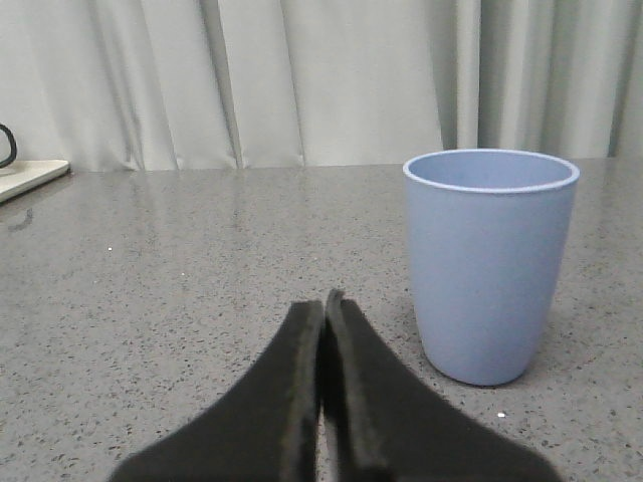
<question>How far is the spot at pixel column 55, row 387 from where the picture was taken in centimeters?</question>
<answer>26.1</answer>
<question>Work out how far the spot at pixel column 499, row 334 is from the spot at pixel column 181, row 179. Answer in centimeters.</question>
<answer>52.0</answer>
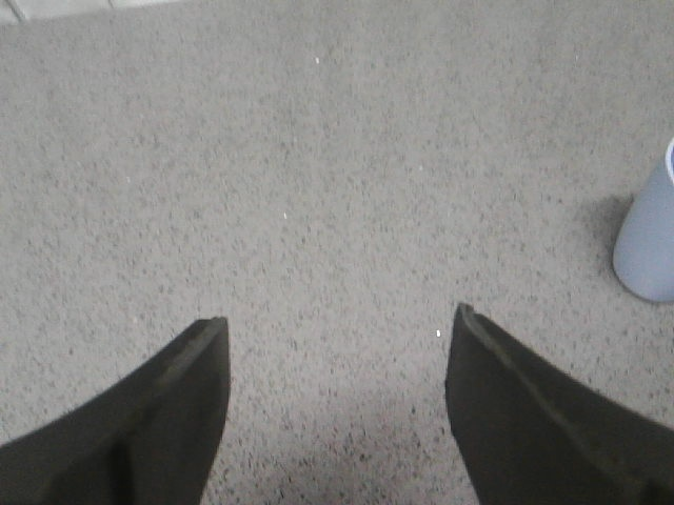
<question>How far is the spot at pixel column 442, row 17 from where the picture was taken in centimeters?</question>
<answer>54.5</answer>
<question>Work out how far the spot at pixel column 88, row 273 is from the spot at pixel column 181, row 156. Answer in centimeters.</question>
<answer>12.2</answer>
